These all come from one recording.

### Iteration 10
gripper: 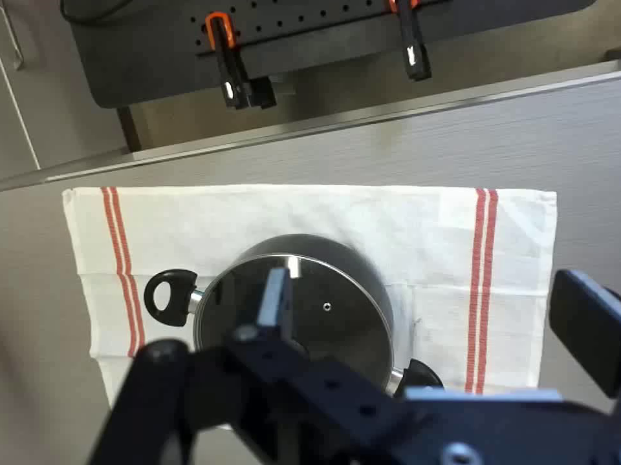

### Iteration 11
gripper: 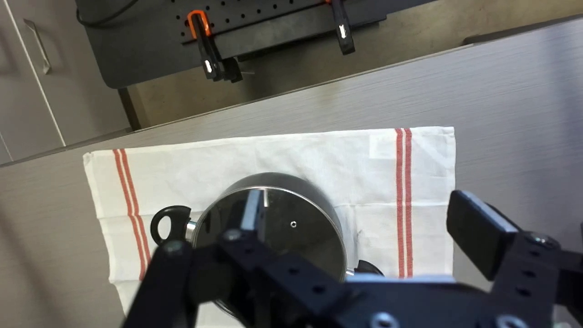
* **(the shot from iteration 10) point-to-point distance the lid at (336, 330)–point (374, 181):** 19 centimeters.
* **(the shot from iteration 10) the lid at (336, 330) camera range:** 54 centimeters.
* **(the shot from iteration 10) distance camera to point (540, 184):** 55 centimeters.
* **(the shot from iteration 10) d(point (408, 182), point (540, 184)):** 15 centimeters.
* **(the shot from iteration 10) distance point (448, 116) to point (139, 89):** 38 centimeters.
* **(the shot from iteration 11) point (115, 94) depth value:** 143 centimeters.
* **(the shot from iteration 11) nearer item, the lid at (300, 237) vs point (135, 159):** The lid at (300, 237).
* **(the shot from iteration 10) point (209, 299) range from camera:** 60 centimeters.
